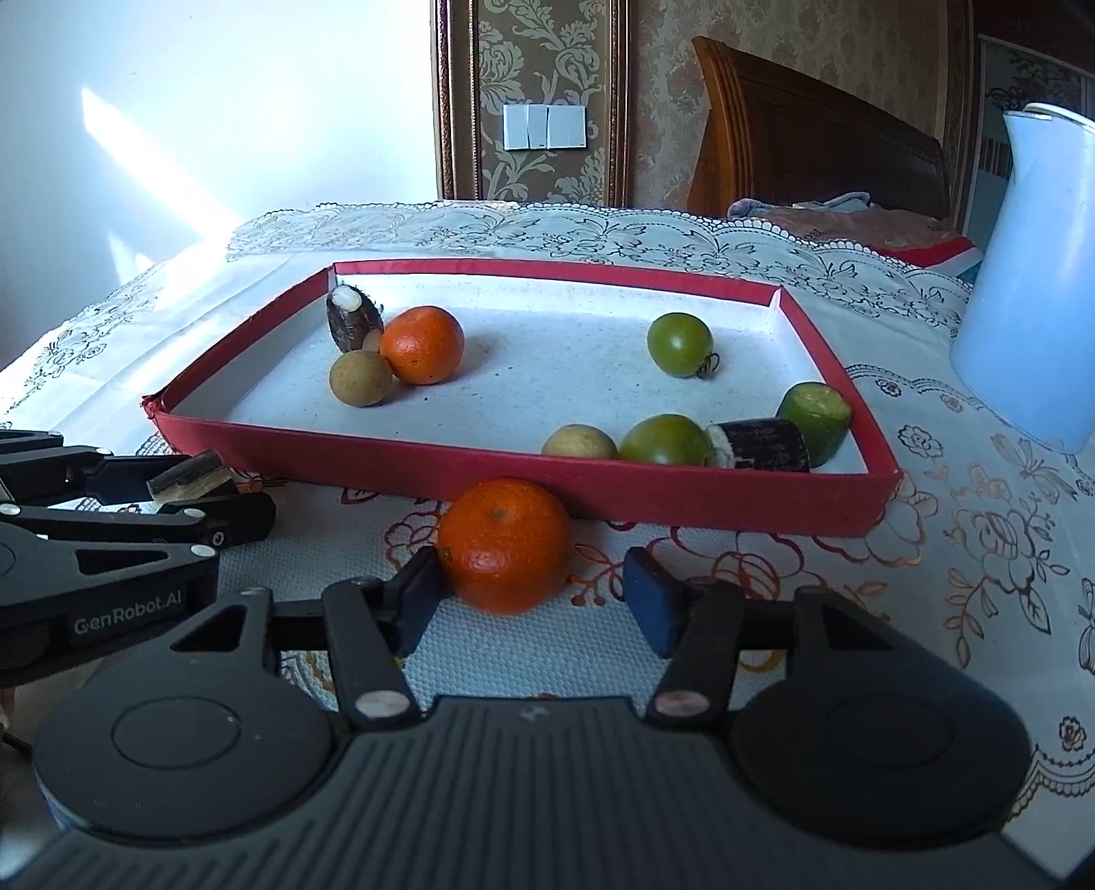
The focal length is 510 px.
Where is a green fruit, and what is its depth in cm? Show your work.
Pixel: (675, 440)
Opposite edges: (625, 437), (709, 441)
Apparent size = sqrt((709 - 625)**2 + (441 - 437)**2) = 84 px
Real size ~ 3.1 cm
Distance = focal length * real size / apparent size = 510 * 3.1 / 84 = 18.8 cm
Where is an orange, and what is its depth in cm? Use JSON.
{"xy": [504, 536], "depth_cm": 13.9}
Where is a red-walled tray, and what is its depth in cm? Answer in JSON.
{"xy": [556, 335], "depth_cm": 30.5}
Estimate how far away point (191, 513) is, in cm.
13.0
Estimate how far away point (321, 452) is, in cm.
18.1
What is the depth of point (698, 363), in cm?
25.1
